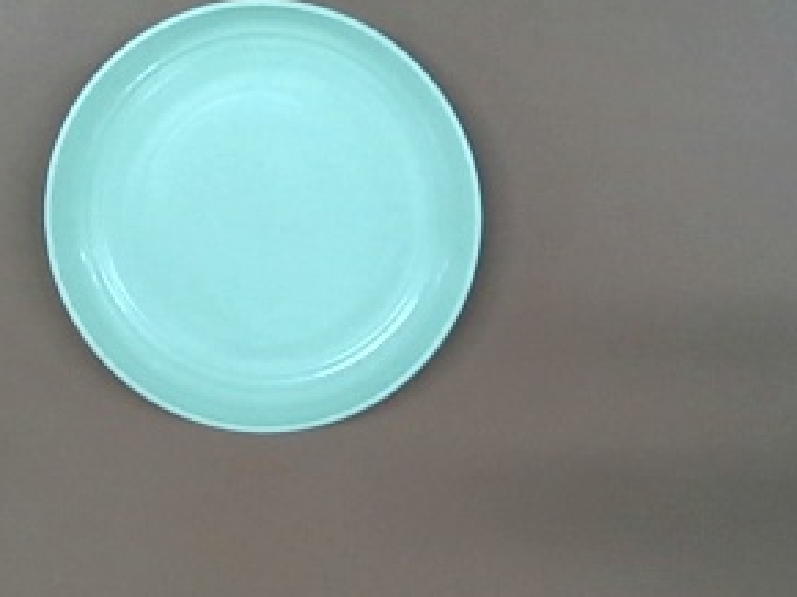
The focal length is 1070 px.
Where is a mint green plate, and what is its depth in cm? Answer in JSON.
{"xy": [265, 210], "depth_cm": 50.5}
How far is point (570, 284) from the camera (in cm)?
51.4
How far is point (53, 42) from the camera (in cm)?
49.6
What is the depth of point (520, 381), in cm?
52.4
